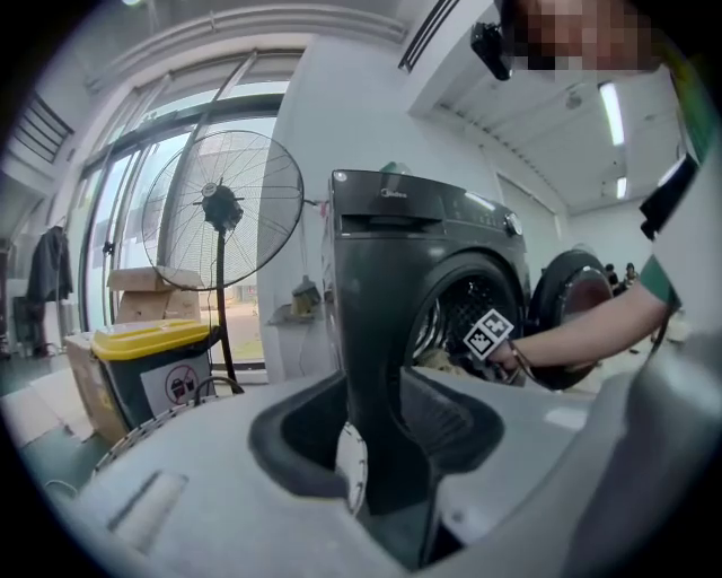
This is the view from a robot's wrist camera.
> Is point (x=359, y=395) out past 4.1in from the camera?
Yes.
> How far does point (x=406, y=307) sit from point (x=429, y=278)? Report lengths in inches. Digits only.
2.6
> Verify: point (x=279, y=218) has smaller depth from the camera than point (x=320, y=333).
No.
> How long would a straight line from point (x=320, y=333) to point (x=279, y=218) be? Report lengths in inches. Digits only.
27.6
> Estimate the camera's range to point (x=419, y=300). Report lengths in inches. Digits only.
10.8
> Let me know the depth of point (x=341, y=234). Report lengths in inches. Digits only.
9.8
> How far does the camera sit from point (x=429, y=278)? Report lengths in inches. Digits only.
11.1
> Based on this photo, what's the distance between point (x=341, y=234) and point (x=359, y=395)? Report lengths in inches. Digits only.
10.0
